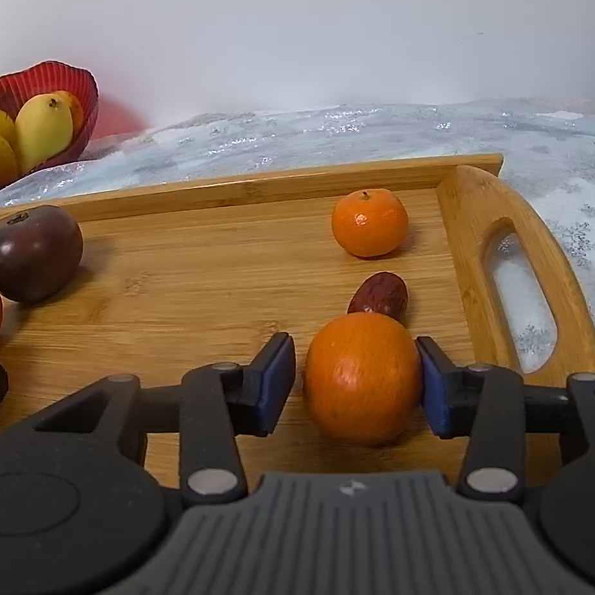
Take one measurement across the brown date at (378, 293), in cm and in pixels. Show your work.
True size: about 2.0 cm
Opposite edges: (357, 290), (407, 299)
Size in pixels = sqrt((407 - 357)^2 + (299 - 290)^2) = 51 px
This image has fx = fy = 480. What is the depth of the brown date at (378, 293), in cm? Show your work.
Depth = focal length * true size / size in pixels = 480 * 2.0 / 51 = 18.8 cm
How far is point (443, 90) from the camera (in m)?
0.580
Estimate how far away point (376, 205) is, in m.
0.226
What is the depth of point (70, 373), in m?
0.184
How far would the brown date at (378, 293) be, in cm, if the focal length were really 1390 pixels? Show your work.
Depth = focal length * true size / size in pixels = 1390 * 2.0 / 51 = 54.5 cm
